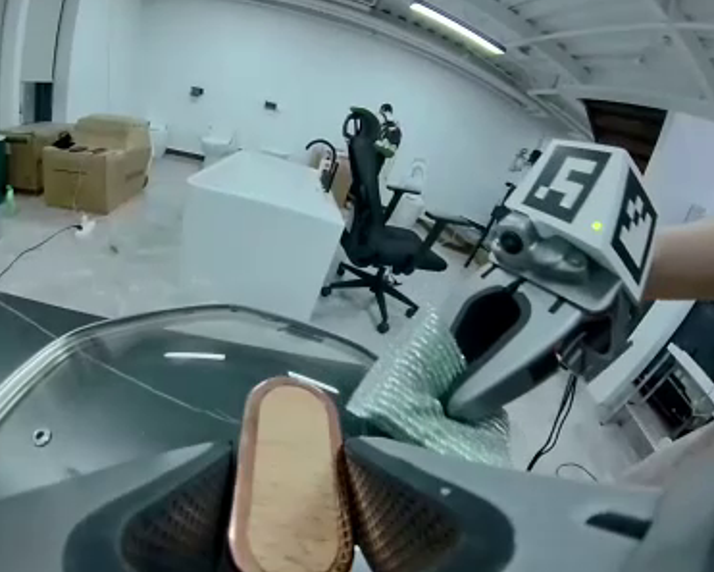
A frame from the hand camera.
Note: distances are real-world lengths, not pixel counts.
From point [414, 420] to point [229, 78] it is 4.94 m.
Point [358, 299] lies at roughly 2.01 m from the camera.
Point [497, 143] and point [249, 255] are 5.09 m apart.
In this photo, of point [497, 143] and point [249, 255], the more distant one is point [497, 143].
